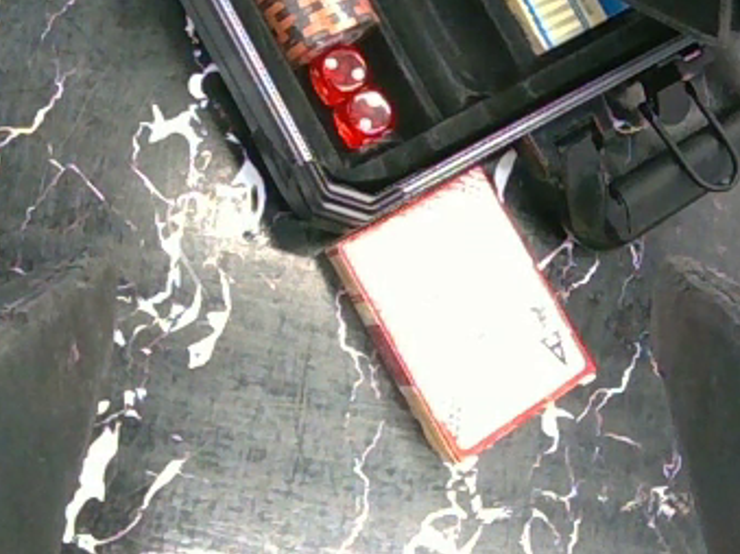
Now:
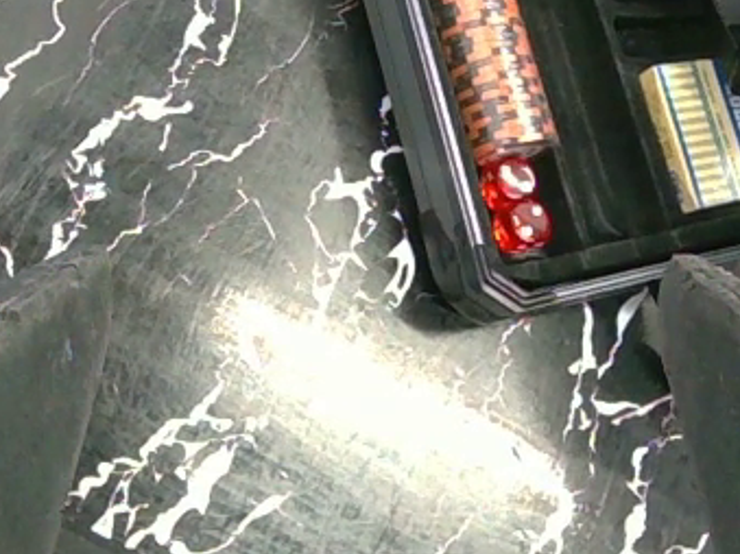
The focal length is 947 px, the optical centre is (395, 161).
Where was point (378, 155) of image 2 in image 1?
[196, 79]
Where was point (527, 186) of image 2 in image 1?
[359, 73]
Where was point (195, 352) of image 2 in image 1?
hidden
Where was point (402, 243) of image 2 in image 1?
[245, 165]
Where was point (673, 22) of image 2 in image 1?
out of view
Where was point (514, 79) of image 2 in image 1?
out of view
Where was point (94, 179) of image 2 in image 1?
out of view
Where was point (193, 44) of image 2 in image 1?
out of view
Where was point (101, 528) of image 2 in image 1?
hidden
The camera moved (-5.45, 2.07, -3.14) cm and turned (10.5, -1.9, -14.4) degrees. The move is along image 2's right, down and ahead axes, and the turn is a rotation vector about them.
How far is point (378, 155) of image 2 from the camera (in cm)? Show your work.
In image 1: (196, 79)
Lens distortion: small
Without the rotation = (196, 79) rotated by (-10.5, 1.9, 14.4) degrees = (234, 209)
Disparity in x = 234 − 378 = -144 px
Pixels from centre = 234 − 395 = -161 px
Depth = (focal length × move right − pixels from centre × move ahead) ÷ disparity = (947 × (-5.45) − (-161) × (-3.14)) ÷ (-144) = (-5161.15 − 505.54) ÷ (-144) = -5666.69 ÷ (-144) = 39.4 cm
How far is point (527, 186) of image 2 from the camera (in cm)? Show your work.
In image 1: (359, 73)
Lens distortion: small
Without the rotation = (359, 73) rotated by (-10.5, 1.9, 14.4) degrees = (391, 243)
Disparity in x = 391 − 527 = -136 px
Pixels from centre = 391 − 395 = -4 px
Depth = (focal length × move right − pixels from centre × move ahead) ÷ disparity = (947 × (-5.45) − (-4) × (-3.14)) ÷ (-136) = (-5161.15 − 12.56) ÷ (-136) = -5173.71 ÷ (-136) = 38.0 cm
